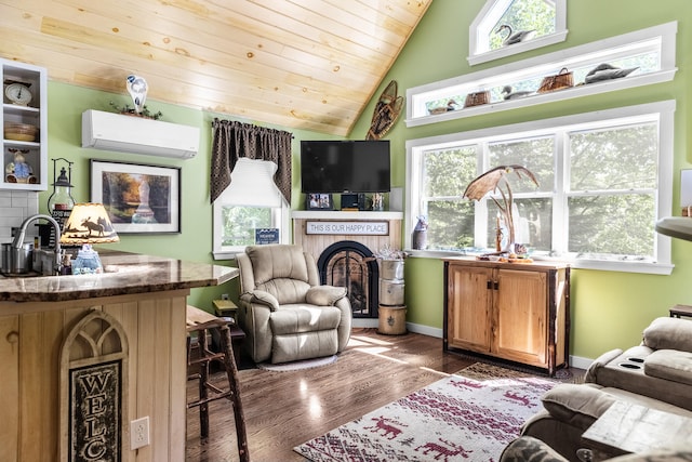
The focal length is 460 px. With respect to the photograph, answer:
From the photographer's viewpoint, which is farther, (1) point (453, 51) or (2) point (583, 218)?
(1) point (453, 51)

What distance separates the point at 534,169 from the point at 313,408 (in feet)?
9.98

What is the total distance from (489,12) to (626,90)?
165 centimetres

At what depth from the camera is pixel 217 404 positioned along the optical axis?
10.6 ft

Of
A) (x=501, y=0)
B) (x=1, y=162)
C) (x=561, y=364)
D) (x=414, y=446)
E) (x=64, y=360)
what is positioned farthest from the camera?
(x=501, y=0)

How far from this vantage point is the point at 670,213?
141 inches

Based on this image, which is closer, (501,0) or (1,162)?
(1,162)

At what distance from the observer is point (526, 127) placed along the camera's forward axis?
4355mm

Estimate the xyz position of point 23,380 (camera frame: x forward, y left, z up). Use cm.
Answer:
(174, 123, -57)

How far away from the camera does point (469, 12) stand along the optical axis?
15.8ft

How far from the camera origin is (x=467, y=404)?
10.6ft

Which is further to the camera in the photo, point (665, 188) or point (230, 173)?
point (230, 173)

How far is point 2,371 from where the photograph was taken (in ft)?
5.56

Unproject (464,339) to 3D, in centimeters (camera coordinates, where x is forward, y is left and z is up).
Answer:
(438, -114, -104)

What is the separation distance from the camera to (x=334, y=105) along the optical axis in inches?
220

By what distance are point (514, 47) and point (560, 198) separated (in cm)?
155

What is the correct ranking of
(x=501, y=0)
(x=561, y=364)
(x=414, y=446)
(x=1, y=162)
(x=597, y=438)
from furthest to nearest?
1. (x=501, y=0)
2. (x=561, y=364)
3. (x=1, y=162)
4. (x=414, y=446)
5. (x=597, y=438)

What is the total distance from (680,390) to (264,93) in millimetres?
4344

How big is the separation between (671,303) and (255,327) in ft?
11.1

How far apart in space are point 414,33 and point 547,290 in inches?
129

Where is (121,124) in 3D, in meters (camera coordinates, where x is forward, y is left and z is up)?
(3.91, 1.93, 0.91)

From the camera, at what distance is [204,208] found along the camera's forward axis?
4.81 metres

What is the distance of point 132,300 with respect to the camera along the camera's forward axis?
76.2 inches
